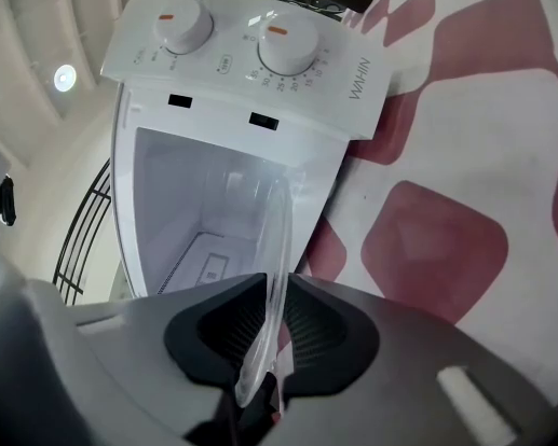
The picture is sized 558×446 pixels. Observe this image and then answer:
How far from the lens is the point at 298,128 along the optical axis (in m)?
0.122

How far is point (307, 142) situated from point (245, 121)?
56 mm

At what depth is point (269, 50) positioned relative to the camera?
0.208 feet

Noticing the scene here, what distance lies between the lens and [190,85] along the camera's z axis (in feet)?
0.289

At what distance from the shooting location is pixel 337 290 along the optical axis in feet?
0.282

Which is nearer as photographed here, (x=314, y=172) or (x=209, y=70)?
(x=209, y=70)

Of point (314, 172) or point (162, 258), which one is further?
point (162, 258)

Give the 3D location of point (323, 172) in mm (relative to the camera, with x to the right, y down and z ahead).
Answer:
(42, -47, 145)

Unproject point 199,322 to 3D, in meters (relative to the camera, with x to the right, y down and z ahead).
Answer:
(-0.032, 0.042, 0.059)

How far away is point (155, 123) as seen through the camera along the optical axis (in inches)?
4.45

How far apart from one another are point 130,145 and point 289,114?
167 mm

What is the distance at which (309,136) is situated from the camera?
0.125 m

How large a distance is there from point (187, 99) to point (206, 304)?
15.3 centimetres

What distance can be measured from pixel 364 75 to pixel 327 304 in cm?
15.1

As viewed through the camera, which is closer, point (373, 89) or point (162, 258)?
point (373, 89)

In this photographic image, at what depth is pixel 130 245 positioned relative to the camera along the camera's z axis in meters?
0.172

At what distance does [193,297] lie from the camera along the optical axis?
7.3 cm

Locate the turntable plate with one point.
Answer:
[277,241]
